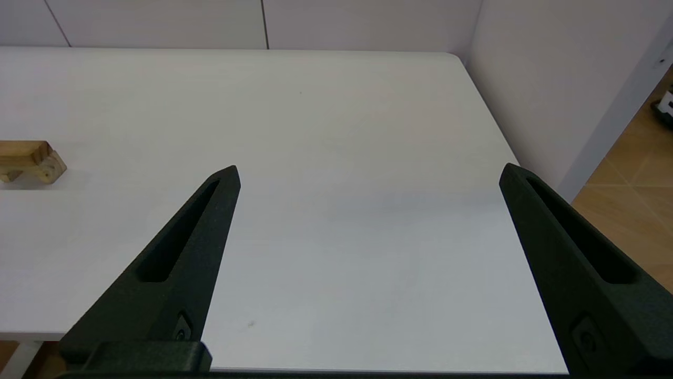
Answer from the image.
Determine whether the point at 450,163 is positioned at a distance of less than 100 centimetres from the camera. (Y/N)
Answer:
Y
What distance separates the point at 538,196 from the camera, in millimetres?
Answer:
102 millimetres
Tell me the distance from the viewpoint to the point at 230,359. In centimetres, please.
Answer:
24.8 centimetres
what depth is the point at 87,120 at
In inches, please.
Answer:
19.1 inches
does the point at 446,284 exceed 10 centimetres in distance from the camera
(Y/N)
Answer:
Y
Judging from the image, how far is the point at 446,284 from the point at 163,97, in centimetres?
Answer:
50.0 centimetres
